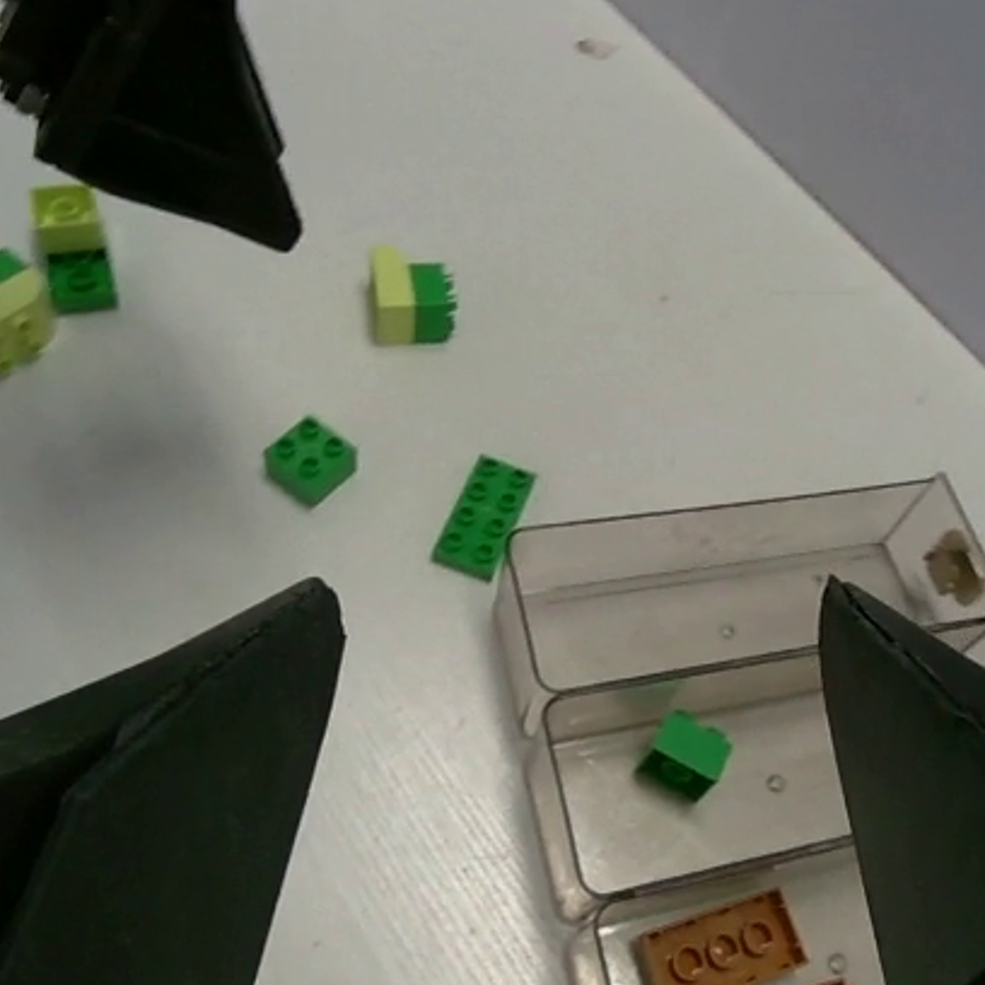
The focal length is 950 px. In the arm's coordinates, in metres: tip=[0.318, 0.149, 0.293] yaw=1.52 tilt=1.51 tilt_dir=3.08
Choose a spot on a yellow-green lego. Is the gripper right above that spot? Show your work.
Yellow-green lego: pixel (3, 327)
Spot straight below the gripper: (443, 946)
Error right in the picture: about -0.244 m
Error up in the picture: about 0.257 m
Picture right, in the arm's axes = (cos(yaw), sin(yaw)) = (cos(1.52), sin(1.52)) = (0.051, 0.999)
Picture up, in the arm's axes = (-sin(yaw), cos(yaw)) = (-0.999, 0.051)
Move = error right * picture right + error up * picture up = -0.244 * (0.051, 0.999) + 0.257 * (-0.999, 0.051) = (-0.269, -0.231) m
Target = tip + move = (0.318, 0.149) + (-0.269, -0.231) = (0.049, -0.082) m
Distance to move = sqrt((-0.269)^2 + (-0.231)^2) = 0.355 m
Lined up (within 0.02 m)? 0.355 >= 0.02, so no
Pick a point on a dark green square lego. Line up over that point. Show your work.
Dark green square lego: pixel (310, 462)
Spot straight below the gripper: (443, 946)
Error right in the picture: about -0.090 m
Error up in the picture: about 0.207 m
Picture right, in the arm's axes = (cos(yaw), sin(yaw)) = (cos(1.52), sin(1.52)) = (0.051, 0.999)
Picture up, in the arm's axes = (-sin(yaw), cos(yaw)) = (-0.999, 0.051)
Move = error right * picture right + error up * picture up = -0.090 * (0.051, 0.999) + 0.207 * (-0.999, 0.051) = (-0.211, -0.079) m
Target = tip + move = (0.318, 0.149) + (-0.211, -0.079) = (0.107, 0.070) m
Distance to move = sqrt((-0.211)^2 + (-0.079)^2) = 0.225 m
Already lined up (within 0.02 m)? 0.225 >= 0.02, so no
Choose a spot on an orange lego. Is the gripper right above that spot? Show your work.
Orange lego: pixel (718, 954)
Spot straight below the gripper: (443, 946)
Error right in the picture: about 0.110 m
Error up in the picture: about 0.001 m
Picture right, in the arm's axes = (cos(yaw), sin(yaw)) = (cos(1.52), sin(1.52)) = (0.051, 0.999)
Picture up, in the arm's axes = (-sin(yaw), cos(yaw)) = (-0.999, 0.051)
Move = error right * picture right + error up * picture up = 0.110 * (0.051, 0.999) + 0.001 * (-0.999, 0.051) = (0.005, 0.110) m
Target = tip + move = (0.318, 0.149) + (0.005, 0.110) = (0.323, 0.259) m
Distance to move = sqrt(0.005^2 + 0.110^2) = 0.110 m
Lined up (within 0.02 m)? 0.110 >= 0.02, so no
